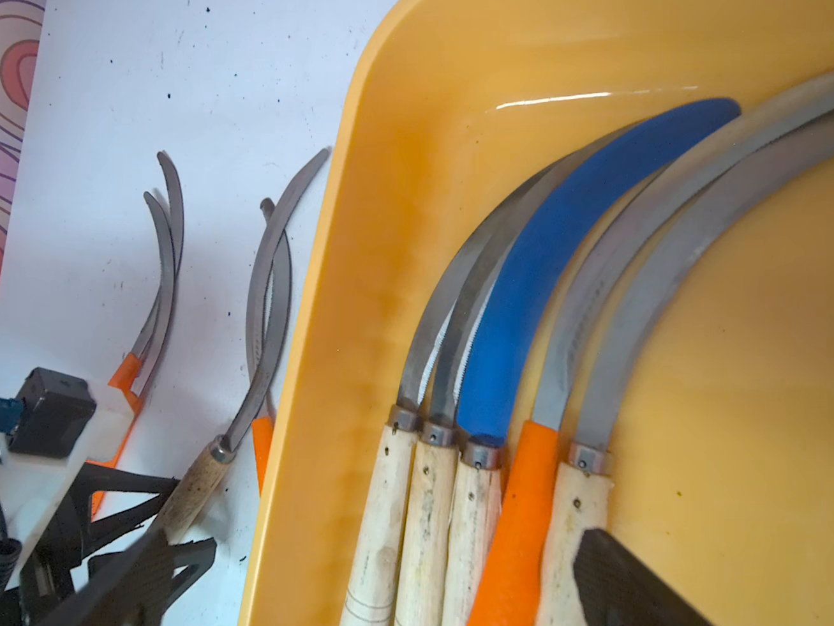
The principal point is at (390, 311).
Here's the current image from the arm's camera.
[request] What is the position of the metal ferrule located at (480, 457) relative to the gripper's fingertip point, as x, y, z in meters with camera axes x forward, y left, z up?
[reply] (0.094, -0.044, -0.009)
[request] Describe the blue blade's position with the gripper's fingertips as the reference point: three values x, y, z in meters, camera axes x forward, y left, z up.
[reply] (0.079, -0.117, 0.118)
